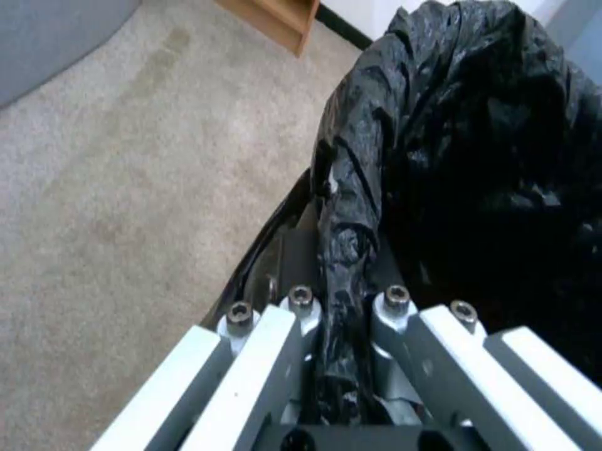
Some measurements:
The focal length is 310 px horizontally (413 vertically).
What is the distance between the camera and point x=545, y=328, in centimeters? 21
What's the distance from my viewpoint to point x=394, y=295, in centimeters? 9
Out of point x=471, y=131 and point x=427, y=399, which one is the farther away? point x=471, y=131
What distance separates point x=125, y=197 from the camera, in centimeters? 46
